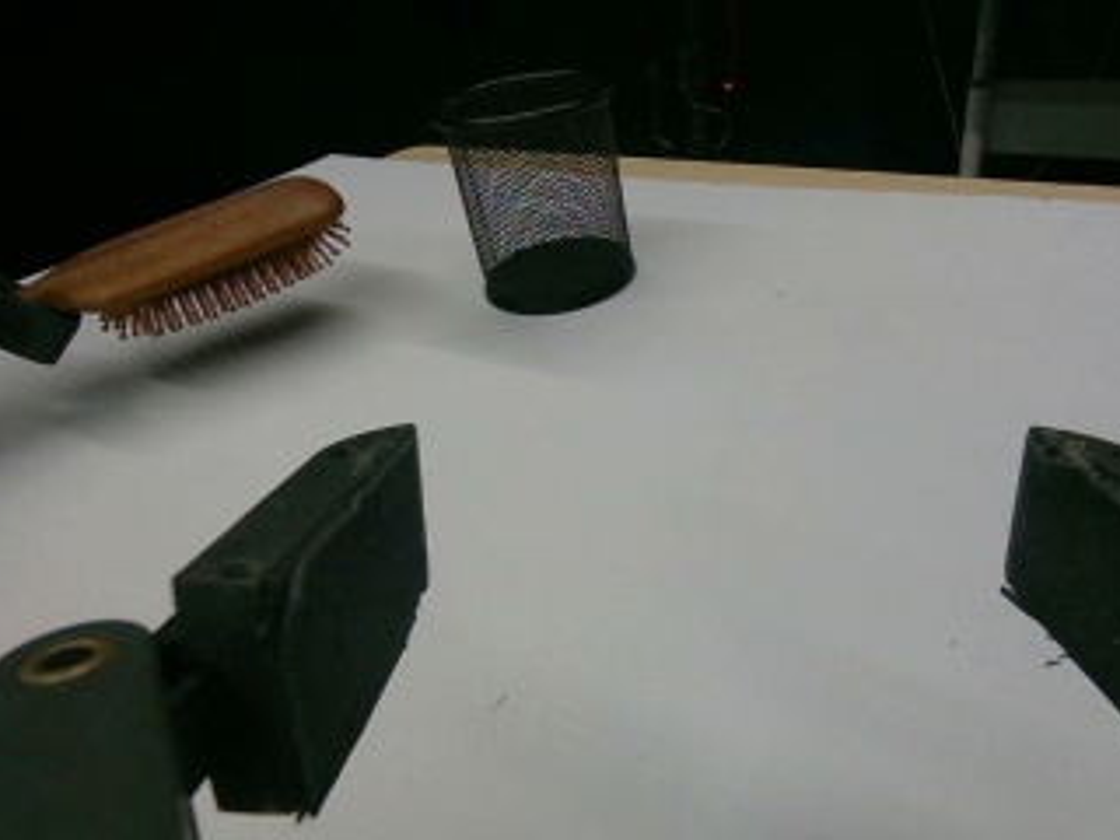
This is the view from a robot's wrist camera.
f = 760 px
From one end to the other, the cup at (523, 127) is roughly 11.9 cm.
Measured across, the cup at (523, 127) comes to 7.4 cm.
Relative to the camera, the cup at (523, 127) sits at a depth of 33.1 cm.
